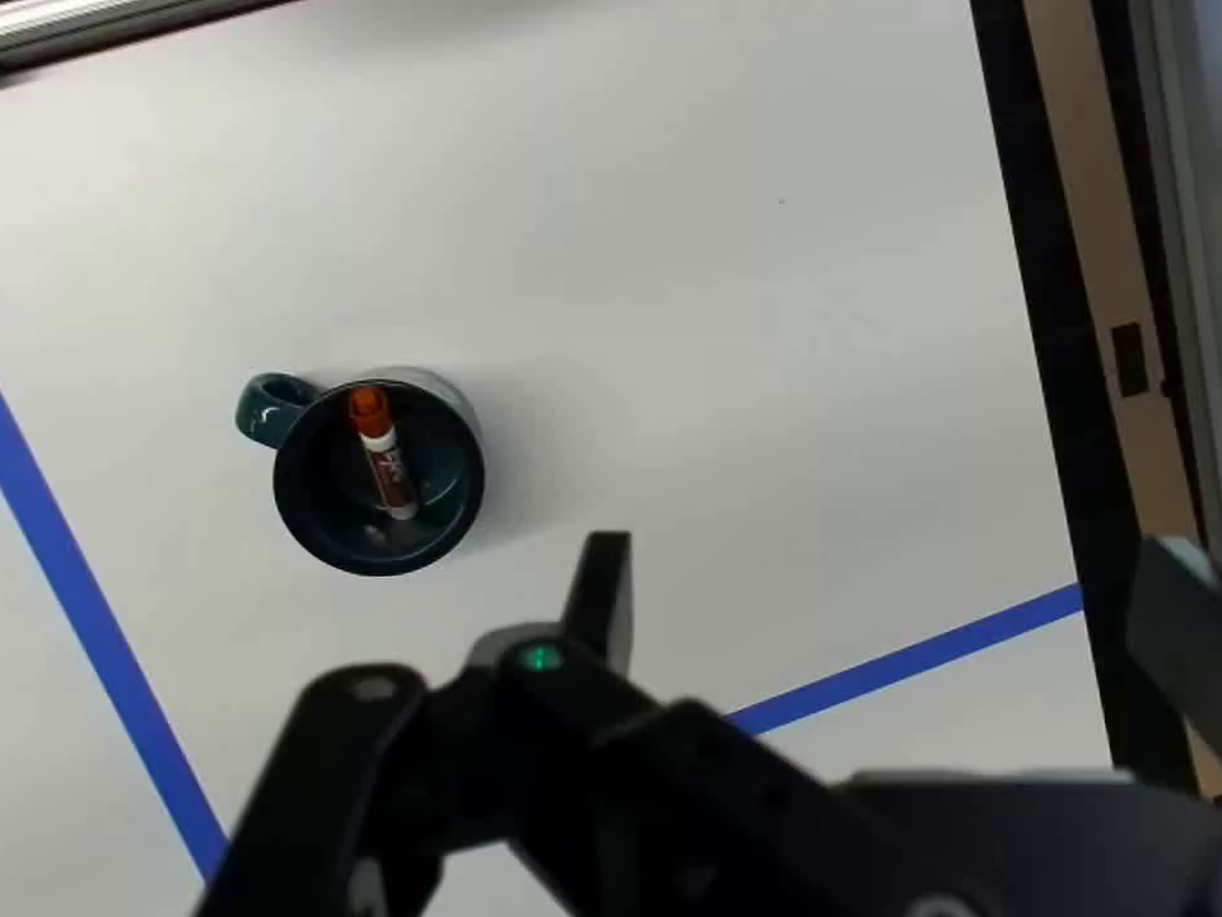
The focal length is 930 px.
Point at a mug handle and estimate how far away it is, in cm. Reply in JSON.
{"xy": [275, 396], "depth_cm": 48.9}
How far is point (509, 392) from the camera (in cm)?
56.8
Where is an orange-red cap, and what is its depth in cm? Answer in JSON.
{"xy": [367, 403], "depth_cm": 45.2}
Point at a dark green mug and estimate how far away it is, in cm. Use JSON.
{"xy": [344, 526], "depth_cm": 50.4}
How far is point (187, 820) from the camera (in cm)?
59.1
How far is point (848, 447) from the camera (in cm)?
62.0
